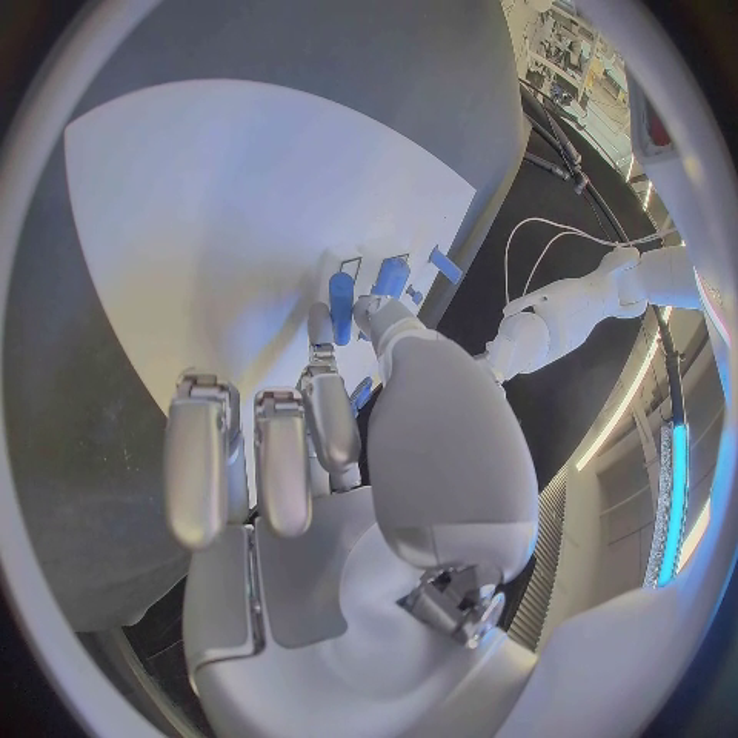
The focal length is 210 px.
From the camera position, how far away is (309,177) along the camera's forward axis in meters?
0.075

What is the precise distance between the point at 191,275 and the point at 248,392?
82mm

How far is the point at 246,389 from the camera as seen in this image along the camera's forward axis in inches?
4.99

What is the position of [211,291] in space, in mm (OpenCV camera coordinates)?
(-63, -26, 72)

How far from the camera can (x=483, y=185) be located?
25.9 cm

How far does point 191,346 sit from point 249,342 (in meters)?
0.034

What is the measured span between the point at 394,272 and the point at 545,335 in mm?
325

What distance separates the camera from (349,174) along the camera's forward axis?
89 millimetres

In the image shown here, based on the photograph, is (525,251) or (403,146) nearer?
(403,146)

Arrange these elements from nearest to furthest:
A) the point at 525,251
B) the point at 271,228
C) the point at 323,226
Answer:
the point at 271,228 → the point at 323,226 → the point at 525,251

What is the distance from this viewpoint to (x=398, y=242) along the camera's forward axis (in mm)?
165

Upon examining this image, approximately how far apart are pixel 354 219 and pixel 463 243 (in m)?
0.375

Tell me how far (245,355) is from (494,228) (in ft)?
2.488

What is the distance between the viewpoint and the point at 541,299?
28.8 cm

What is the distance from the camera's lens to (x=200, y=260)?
0.199 ft

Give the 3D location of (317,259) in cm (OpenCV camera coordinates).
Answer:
(-2.5, -4.9, 11.0)

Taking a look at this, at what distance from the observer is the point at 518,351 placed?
0.980 feet

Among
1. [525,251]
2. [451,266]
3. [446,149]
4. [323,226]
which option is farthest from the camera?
[525,251]

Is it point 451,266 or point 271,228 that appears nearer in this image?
point 271,228

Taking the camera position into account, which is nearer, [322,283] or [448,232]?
[322,283]

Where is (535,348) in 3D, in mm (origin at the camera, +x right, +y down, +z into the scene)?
(302, -27, 284)

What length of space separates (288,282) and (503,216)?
73.8 centimetres

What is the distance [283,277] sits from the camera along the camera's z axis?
10.0 cm
